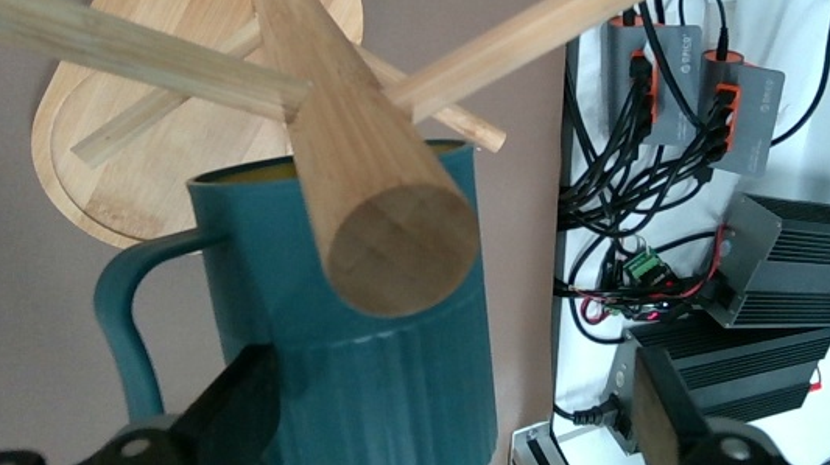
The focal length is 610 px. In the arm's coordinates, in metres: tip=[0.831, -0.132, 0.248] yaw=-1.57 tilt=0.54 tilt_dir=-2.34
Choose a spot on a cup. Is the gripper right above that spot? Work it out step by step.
Cup: at (382, 381)
Spot straight below the gripper: (455, 382)
Error right in the image ~ -0.021 m
Error up in the image ~ 0.015 m
Image right, in the arm's axes = (cos(yaw), sin(yaw)) = (cos(-1.57), sin(-1.57)) = (0.001, -1.000)
Image up, in the arm's axes = (-sin(yaw), cos(yaw)) = (1.000, 0.001)
Move = error right * image right + error up * image up = -0.021 * (0.001, -1.000) + 0.015 * (1.000, 0.001) = (0.015, 0.021) m
Target = tip + move = (0.831, -0.132) + (0.015, 0.021) = (0.846, -0.111) m
Length of the move = sqrt(0.015**2 + 0.021**2) = 0.026 m
Lined up (within 0.02 m)? 0.026 >= 0.02, so no
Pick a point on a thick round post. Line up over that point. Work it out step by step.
Thick round post: at (365, 171)
Spot straight below the gripper: (455, 382)
Error right in the image ~ -0.023 m
Error up in the image ~ 0.086 m
Image right, in the arm's axes = (cos(yaw), sin(yaw)) = (cos(-1.57), sin(-1.57)) = (0.001, -1.000)
Image up, in the arm's axes = (-sin(yaw), cos(yaw)) = (1.000, 0.001)
Move = error right * image right + error up * image up = -0.023 * (0.001, -1.000) + 0.086 * (1.000, 0.001) = (0.086, 0.023) m
Target = tip + move = (0.831, -0.132) + (0.086, 0.023) = (0.917, -0.109) m
Length of the move = sqrt(0.086**2 + 0.023**2) = 0.089 m
Lined up already (within 0.02 m)? 0.089 >= 0.02, so no
